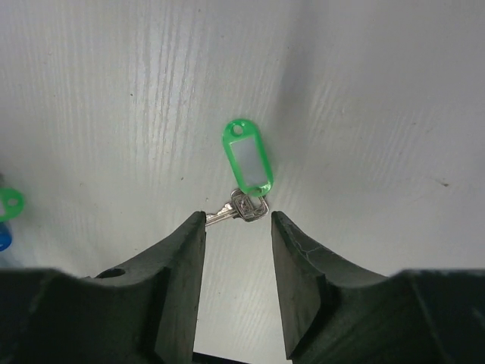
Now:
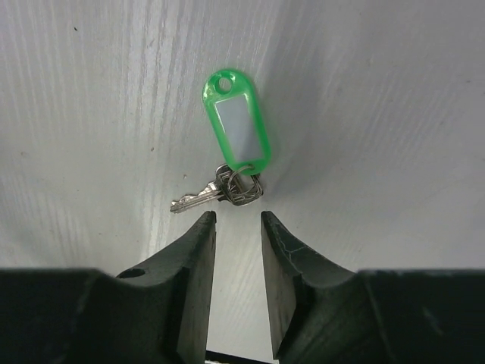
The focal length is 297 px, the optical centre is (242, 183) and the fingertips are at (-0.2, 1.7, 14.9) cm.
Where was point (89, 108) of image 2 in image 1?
[135, 149]
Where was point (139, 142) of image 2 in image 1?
[172, 173]
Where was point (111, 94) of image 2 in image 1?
[153, 138]
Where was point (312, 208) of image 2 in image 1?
[309, 221]
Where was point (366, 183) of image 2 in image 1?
[349, 200]
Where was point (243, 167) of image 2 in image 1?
[252, 190]
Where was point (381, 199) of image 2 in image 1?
[362, 214]
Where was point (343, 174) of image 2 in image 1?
[330, 193]
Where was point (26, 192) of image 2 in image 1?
[79, 215]
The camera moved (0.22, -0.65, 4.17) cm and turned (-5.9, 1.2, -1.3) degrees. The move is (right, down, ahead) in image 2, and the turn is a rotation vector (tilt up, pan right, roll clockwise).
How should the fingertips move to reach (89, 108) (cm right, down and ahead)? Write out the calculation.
Same point in image 1: (135, 149)
Lens distortion: small
With the camera's turn undone = (135, 149) rotated by (5.9, -1.2, 1.3) degrees = (127, 115)
Parallax in x = 127 - 89 = 38 px
Pixels from centre = 127 - 242 = -115 px
Depth = (focal length · move right - pixels from centre · move ahead) / parallax = (297 · 0.22 - (-115) · 4.17) / 38 = (65.34 - (-479.55)) / 38 = 544.89 / 38 = 14.3 cm
Right of the camera = (x - centre x) · depth / focal length = (89 - 242) · 14.3 / 297 = -7.4 cm
Down from the camera = (y - centre y) · depth / focal length = (108 - 183) · 14.3 / 297 = -3.6 cm
From the fingertips = (right, down, depth) - fingertips = (-7.4, -3.6, 14.3) - (-0.2, 1.7, 14.9) = (-7.2, -5.3, -0.6) cm
Between the fingers? no
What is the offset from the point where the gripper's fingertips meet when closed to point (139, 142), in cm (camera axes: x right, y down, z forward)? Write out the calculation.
Same point in image 1: (172, 173)
Lens distortion: small
With the camera's turn undone = (172, 173) rotated by (5.9, -1.2, 1.3) degrees = (165, 140)
Parallax in x = 165 - 139 = 26 px
Pixels from centre = 165 - 242 = -77 px
Depth = (focal length · move right - pixels from centre · move ahead) / parallax = (297 · 0.22 - (-77) · 4.17) / 26 = (65.34 - (-321.09)) / 26 = 386.43 / 26 = 14.9 cm
Right of the camera = (x - centre x) · depth / focal length = (139 - 242) · 14.9 / 297 = -5.2 cm
Down from the camera = (y - centre y) · depth / focal length = (142 - 183) · 14.9 / 297 = -2.1 cm
From the fingertips = (right, down, depth) - fingertips = (-5.2, -2.1, 14.9) - (-0.2, 1.7, 14.9) = (-5.0, -3.8, 0.0) cm
Between the fingers? no
